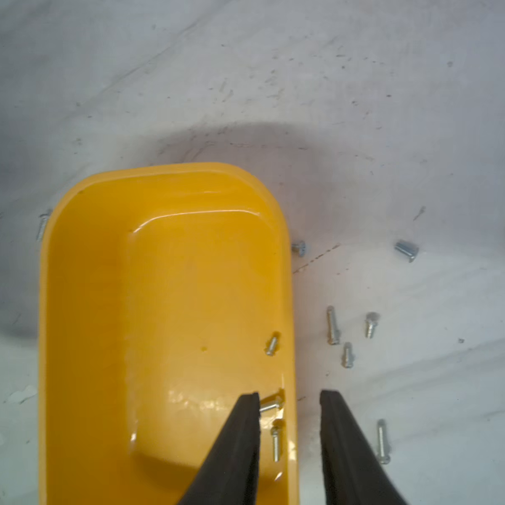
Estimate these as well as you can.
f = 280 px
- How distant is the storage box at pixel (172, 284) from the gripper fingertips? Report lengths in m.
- 0.177 meters
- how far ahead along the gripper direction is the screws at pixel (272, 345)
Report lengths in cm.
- 10.5 centimeters
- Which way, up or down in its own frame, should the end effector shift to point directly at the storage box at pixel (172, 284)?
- down
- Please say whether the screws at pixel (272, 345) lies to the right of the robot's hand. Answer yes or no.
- no
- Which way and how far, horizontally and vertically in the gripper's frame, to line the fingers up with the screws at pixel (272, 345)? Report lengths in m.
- 0.013 meters to the left; 0.075 meters down
